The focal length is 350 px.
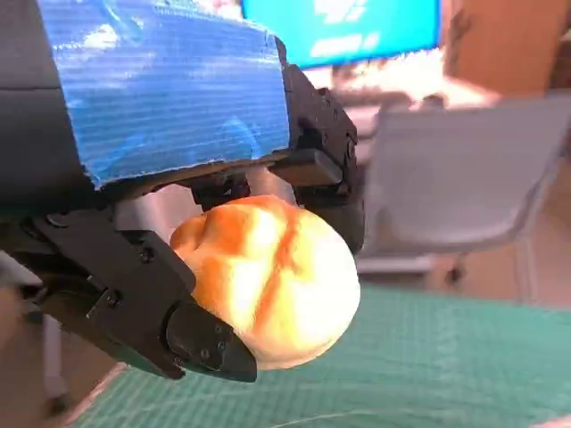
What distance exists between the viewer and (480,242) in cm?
86.2

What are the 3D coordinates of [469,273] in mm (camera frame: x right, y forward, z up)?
(792, 1485, -243)

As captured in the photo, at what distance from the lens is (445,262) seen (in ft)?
5.15

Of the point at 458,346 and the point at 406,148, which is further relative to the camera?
the point at 406,148

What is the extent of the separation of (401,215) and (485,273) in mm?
902

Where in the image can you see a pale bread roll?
[267,281]

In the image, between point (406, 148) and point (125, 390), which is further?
point (406, 148)

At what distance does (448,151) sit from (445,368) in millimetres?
568

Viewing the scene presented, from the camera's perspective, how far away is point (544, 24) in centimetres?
237.6

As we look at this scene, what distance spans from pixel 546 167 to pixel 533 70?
2.37 m

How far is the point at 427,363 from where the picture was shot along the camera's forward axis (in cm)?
28.3

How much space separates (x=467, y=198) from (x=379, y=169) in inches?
8.65

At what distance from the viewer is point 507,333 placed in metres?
0.30

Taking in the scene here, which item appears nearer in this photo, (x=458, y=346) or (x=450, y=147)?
(x=458, y=346)

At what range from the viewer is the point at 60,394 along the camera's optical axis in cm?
118.2

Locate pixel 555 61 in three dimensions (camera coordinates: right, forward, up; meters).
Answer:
(1.927, 2.466, 1.105)

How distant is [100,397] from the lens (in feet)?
0.90

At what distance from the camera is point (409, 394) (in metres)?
0.26
